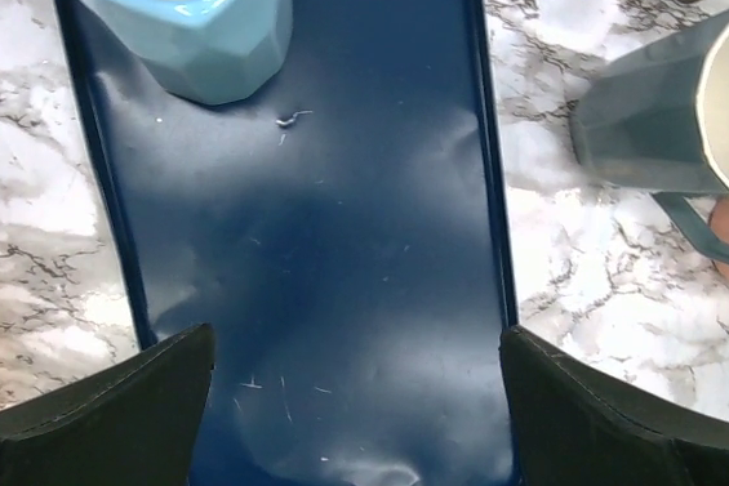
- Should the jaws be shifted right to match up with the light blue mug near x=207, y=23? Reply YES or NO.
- NO.
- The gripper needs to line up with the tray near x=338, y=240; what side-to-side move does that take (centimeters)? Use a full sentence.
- The lateral shift required before the jaws line up with the tray near x=338, y=240 is 1.6 centimeters left.
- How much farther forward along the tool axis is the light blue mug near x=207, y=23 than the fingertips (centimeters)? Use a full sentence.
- Moving straight along its axis, the tool tip reaches the level of the light blue mug near x=207, y=23 after 8.4 centimeters.
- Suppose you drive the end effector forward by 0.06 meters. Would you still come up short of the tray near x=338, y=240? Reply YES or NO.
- YES.
